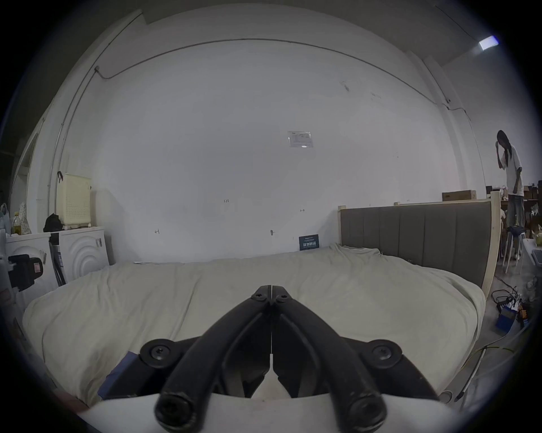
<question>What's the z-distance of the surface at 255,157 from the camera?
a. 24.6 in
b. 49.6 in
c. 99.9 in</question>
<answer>b</answer>
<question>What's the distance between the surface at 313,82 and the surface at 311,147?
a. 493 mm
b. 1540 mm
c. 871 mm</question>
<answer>c</answer>
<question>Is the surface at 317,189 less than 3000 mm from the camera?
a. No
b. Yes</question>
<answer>b</answer>
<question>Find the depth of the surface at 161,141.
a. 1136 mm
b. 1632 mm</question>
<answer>a</answer>
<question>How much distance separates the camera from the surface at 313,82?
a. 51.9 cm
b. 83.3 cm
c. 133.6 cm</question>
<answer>c</answer>
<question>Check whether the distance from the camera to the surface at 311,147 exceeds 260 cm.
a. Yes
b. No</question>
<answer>b</answer>
